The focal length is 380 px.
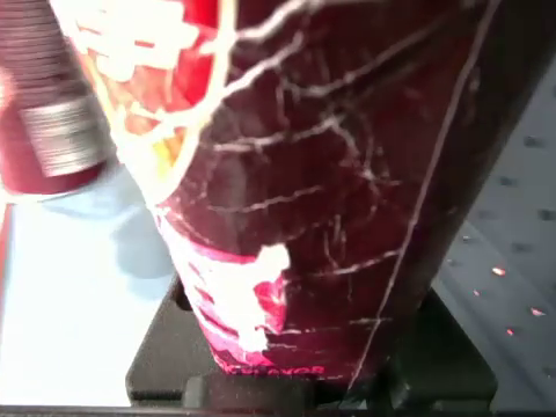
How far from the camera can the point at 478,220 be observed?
226mm

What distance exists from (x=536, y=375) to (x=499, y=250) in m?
0.072

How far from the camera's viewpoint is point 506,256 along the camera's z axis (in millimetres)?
214

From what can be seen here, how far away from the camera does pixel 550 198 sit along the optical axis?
0.598 feet

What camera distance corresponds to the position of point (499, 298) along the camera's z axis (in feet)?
0.742

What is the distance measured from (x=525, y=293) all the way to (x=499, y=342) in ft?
0.140

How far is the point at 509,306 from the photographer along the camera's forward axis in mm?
222

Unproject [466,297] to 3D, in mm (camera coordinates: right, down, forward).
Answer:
(120, 57, 249)

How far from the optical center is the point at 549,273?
19.3 cm

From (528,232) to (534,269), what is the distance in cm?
2.0

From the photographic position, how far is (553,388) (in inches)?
8.19

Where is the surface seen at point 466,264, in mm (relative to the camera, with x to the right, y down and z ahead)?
(117, 35, 243)

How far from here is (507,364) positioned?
23.1 centimetres

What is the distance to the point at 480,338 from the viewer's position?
24.6 cm

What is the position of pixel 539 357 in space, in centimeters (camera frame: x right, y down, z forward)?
(14.1, 8.1, 21.1)
